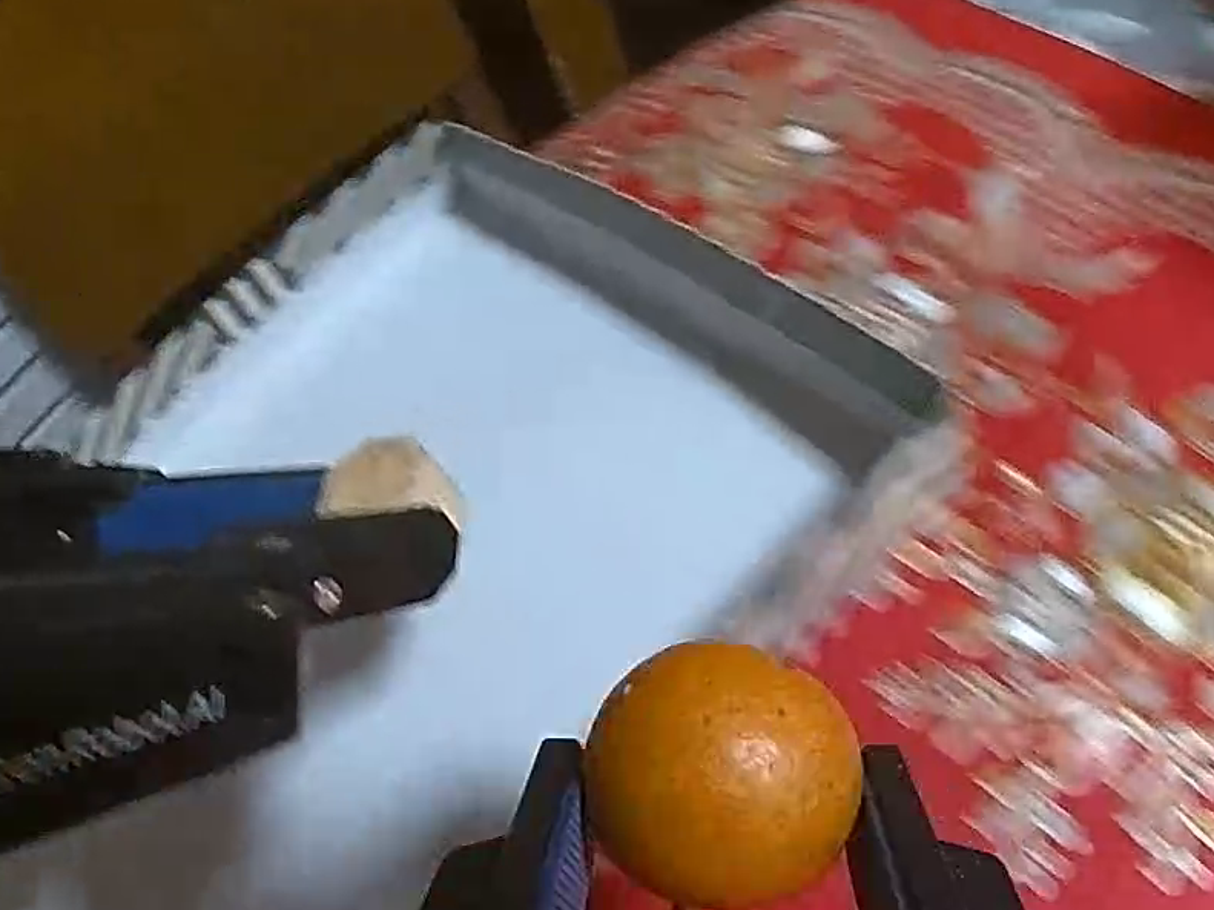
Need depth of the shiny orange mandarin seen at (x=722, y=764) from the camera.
10 cm
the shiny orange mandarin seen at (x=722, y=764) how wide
3 cm
